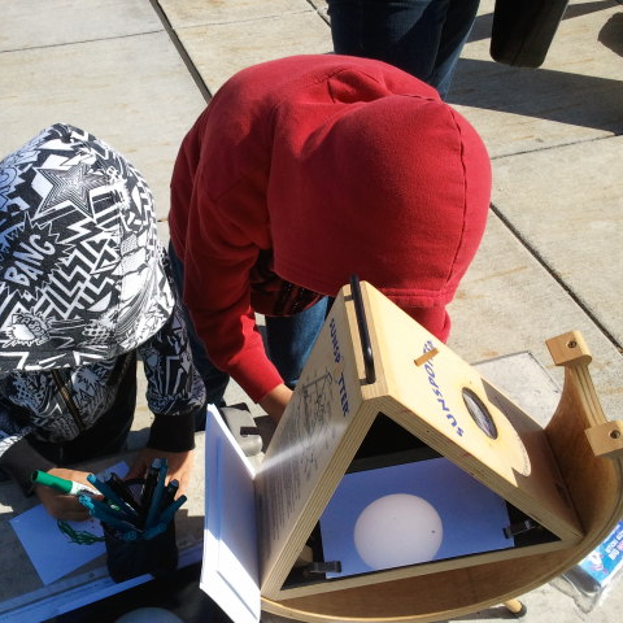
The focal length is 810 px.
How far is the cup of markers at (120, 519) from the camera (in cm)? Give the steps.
Edge pixels: (33, 482), (179, 483)
Real span ≈ 22.0 cm
Apparent span = √((179 - 33)² + (483 - 482)²) = 146 px
Depth = focal length × real span / apparent span = 810 × 22.0 / 146 = 122.1 cm
